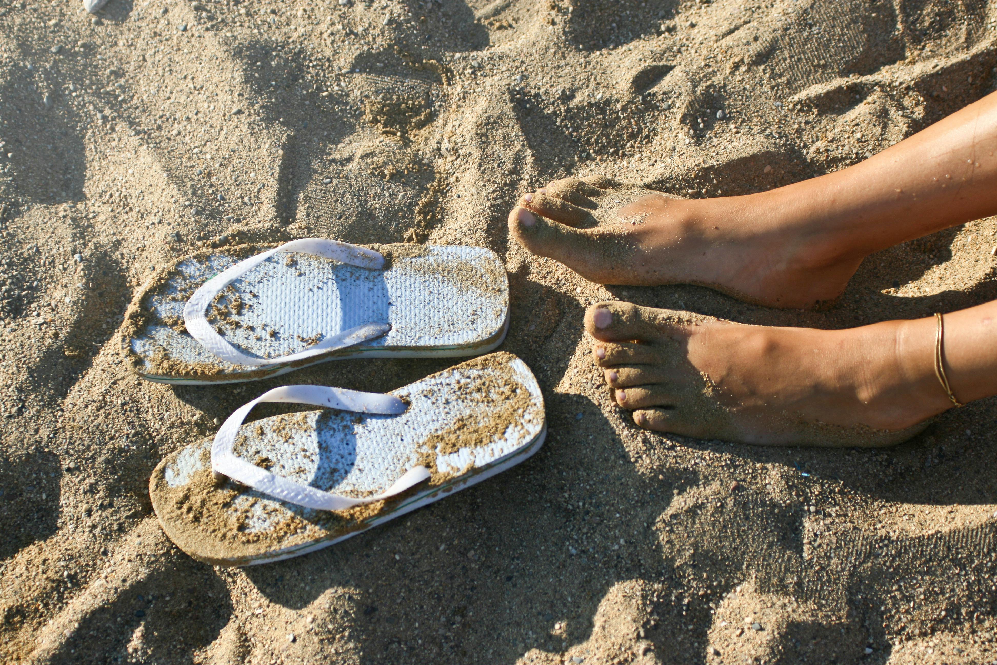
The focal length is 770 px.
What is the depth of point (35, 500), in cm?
53.8
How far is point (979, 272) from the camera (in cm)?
56.9
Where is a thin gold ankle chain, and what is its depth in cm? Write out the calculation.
Location: (938, 361)
Edge pixels: (935, 312), (952, 403)
Size in the image = sqrt((952 - 935)^2 + (403 - 312)^2) = 93 px
Actual size: about 5.6 cm
Depth = focal length * actual size / size in the image = 770 * 5.6 / 93 = 46.4 cm
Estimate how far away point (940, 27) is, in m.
0.633
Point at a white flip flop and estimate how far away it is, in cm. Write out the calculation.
Location: (344, 461)
Edge pixels: (159, 517), (541, 401)
Size in the image = sqrt((541 - 159)^2 + (517 - 401)^2) = 399 px
Actual size: about 27.4 cm
Depth = focal length * actual size / size in the image = 770 * 27.4 / 399 = 52.9 cm
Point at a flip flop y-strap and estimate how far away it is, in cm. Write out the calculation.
Location: (289, 486)
Edge pixels: (211, 456), (425, 468)
Size in the image = sqrt((425 - 211)^2 + (468 - 456)^2) = 214 px
Actual size: about 14.4 cm
Depth = focal length * actual size / size in the image = 770 * 14.4 / 214 = 51.8 cm
